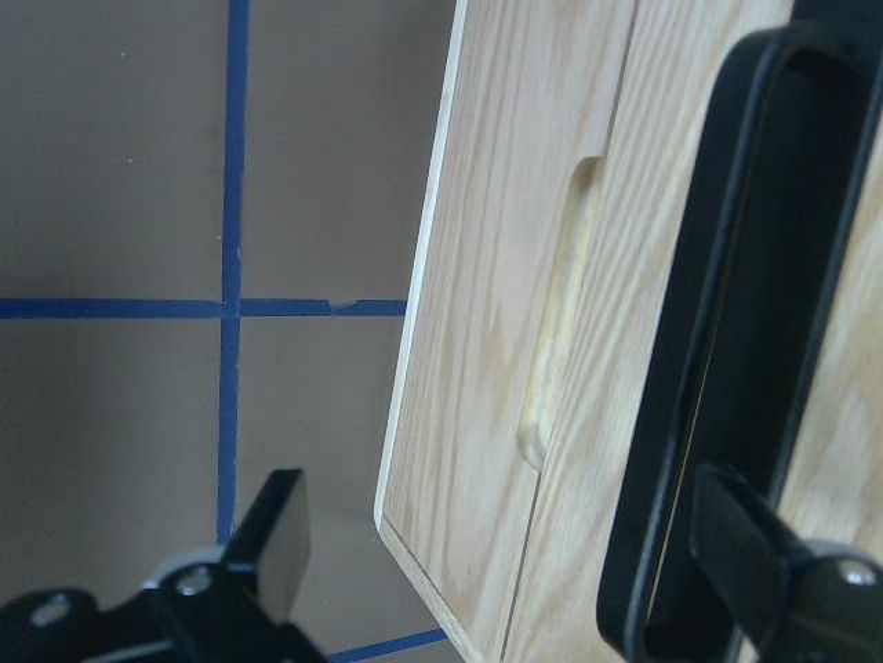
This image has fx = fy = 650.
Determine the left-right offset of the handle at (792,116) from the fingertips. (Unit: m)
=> I'd say 0.069 m to the right.
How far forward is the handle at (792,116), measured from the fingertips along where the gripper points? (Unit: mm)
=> Roughly 14 mm.
